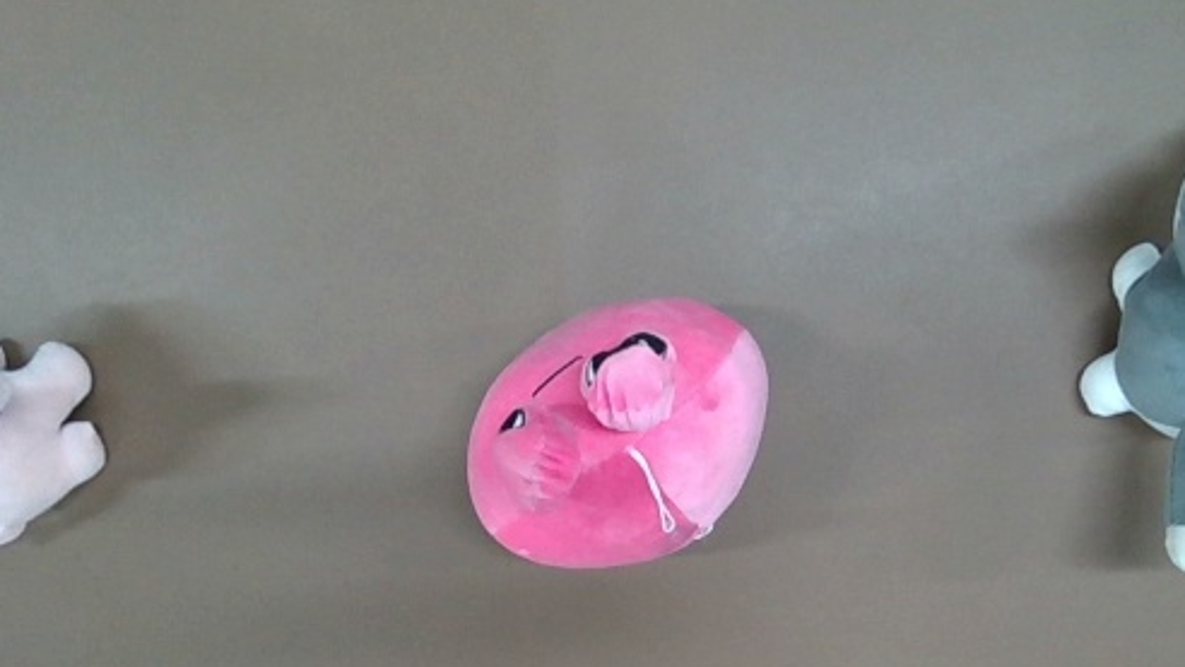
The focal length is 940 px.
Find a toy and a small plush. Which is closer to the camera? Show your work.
Toy: at (1, 456), depth ≈ 57.2 cm
Small plush: at (617, 432), depth ≈ 47.3 cm
Compare the depths: 47.3 < 57.2
Answer: small plush
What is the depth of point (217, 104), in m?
0.606
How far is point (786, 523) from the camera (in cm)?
63.9
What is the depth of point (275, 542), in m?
0.651
